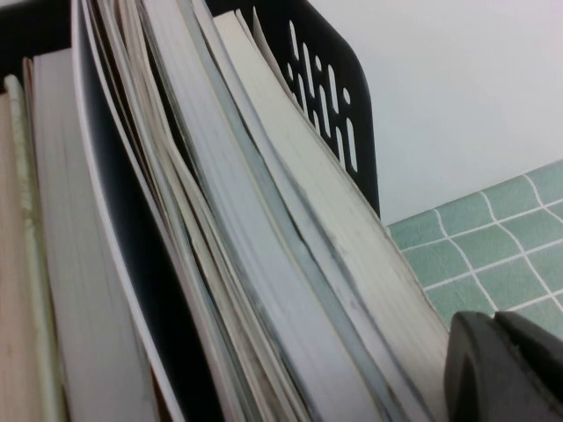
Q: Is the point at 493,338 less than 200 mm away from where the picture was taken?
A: Yes
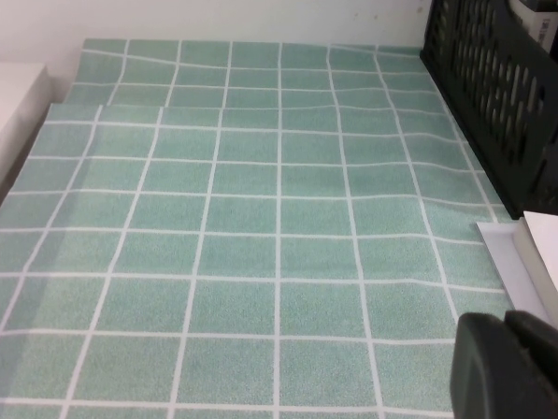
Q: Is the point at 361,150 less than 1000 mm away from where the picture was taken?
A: Yes
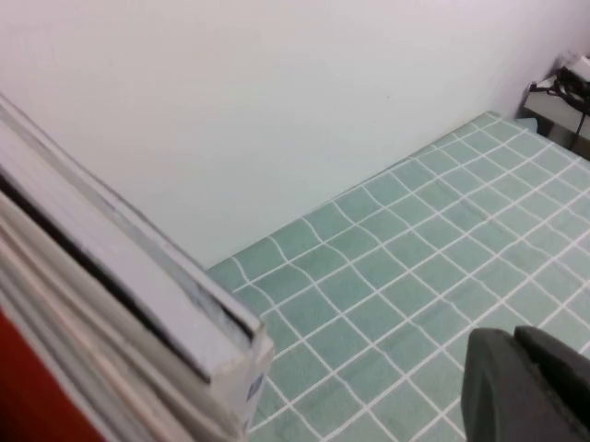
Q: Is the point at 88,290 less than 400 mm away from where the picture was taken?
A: Yes
